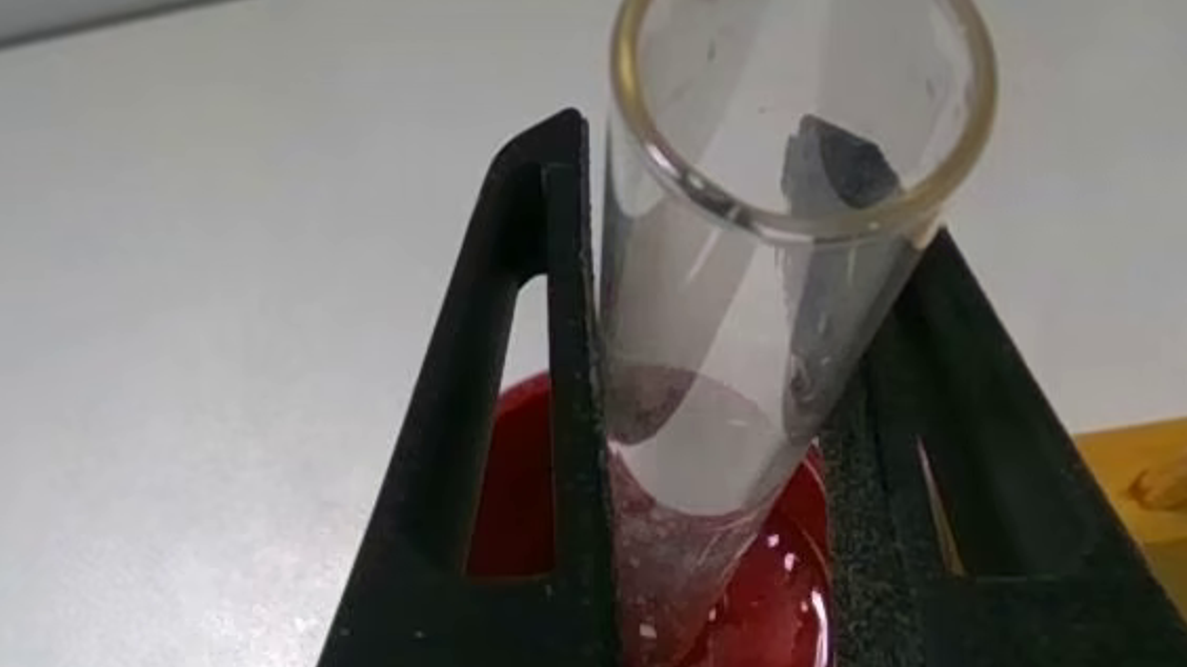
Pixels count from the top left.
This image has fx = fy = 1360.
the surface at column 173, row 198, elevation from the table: 0 centimetres
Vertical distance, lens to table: 32 centimetres
